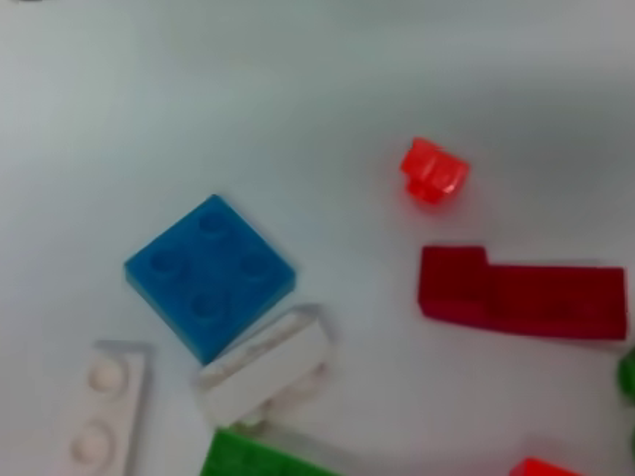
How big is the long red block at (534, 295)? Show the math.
Real size ≈ 4.8 cm
Edges: (419, 278), (627, 310)
Size in pixels = sqrt((627 - 419)^2 + (310 - 278)^2) = 210 px
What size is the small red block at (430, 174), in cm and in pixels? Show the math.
Real size ≈ 1.6 cm
Edges: (403, 159), (458, 189)
Size in pixels = sqrt((458 - 403)^2 + (189 - 159)^2) = 63 px
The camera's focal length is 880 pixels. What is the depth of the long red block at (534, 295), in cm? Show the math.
Depth = focal length * real size / size in pixels = 880 * 4.8 / 210 = 20.1 cm
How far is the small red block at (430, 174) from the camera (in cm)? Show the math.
Depth = focal length * real size / size in pixels = 880 * 1.6 / 63 = 22.3 cm
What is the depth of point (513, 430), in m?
0.209
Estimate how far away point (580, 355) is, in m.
0.218
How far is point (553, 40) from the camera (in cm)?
27.1
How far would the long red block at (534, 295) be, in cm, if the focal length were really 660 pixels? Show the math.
Depth = focal length * real size / size in pixels = 660 * 4.8 / 210 = 15.1 cm
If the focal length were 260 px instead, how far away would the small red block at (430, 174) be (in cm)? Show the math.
Depth = focal length * real size / size in pixels = 260 * 1.6 / 63 = 6.6 cm
